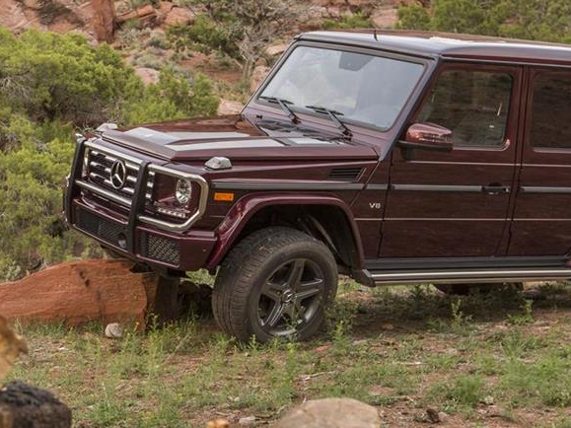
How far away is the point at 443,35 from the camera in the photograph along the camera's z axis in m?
8.30

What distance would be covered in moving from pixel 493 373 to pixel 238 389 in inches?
66.5

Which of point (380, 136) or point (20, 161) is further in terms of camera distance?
point (20, 161)

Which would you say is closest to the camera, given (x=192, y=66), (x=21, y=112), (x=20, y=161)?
(x=20, y=161)

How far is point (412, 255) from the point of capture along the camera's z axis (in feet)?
24.5

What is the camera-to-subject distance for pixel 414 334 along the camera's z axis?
25.0 feet

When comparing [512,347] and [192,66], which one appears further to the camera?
[192,66]

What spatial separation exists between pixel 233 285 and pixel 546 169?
9.31ft

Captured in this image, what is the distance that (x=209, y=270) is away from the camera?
6.85m

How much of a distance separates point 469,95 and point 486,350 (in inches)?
72.2

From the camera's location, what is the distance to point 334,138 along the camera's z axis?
7334mm

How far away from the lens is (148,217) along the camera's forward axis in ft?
21.3

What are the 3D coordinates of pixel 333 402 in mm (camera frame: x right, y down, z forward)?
(127, 536, 2929)

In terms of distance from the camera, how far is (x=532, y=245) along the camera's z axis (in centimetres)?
820

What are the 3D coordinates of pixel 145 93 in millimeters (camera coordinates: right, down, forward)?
(-1877, -1619, 13311)

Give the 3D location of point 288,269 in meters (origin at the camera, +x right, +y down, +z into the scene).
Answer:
(0.00, 0.38, 6.98)

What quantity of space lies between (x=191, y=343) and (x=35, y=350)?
1.09m

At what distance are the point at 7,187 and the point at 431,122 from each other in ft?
17.9

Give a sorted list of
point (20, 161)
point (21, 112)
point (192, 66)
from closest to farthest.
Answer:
1. point (20, 161)
2. point (21, 112)
3. point (192, 66)

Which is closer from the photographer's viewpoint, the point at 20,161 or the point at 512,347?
the point at 512,347

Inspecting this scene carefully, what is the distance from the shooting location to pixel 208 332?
7.19 metres

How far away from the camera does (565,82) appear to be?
8.13 meters

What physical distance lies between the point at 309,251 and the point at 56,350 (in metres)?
1.82
